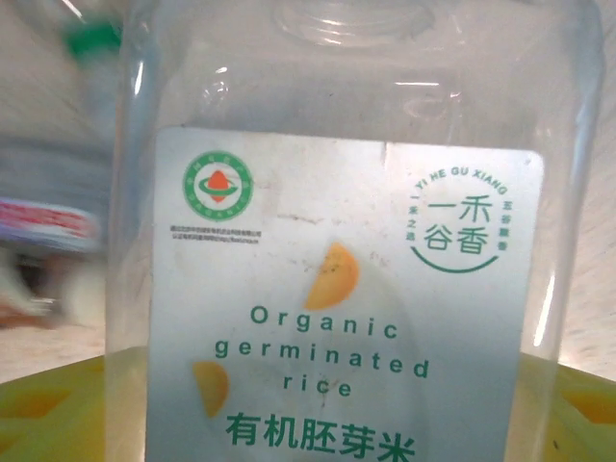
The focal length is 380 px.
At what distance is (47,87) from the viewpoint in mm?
219

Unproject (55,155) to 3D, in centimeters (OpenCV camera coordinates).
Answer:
(-11.5, -3.4, 16.9)

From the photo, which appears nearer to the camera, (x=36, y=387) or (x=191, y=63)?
(x=36, y=387)

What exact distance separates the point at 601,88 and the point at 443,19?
95 millimetres

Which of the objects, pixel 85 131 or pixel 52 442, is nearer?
pixel 52 442

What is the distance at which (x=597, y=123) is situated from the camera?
0.669ft

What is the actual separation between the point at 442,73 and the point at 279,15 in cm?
9.9

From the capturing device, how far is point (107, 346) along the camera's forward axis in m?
0.20

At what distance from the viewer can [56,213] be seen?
16.0cm

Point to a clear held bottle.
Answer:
[336, 288]

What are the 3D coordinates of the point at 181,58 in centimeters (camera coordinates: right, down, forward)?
(-7.3, -9.9, 21.4)

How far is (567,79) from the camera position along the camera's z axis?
0.21m

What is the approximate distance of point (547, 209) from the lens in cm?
20.3

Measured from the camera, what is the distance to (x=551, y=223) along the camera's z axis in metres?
0.20

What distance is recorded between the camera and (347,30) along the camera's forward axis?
214 millimetres

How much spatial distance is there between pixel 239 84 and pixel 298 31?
46 mm

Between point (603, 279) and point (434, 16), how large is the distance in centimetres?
17.2
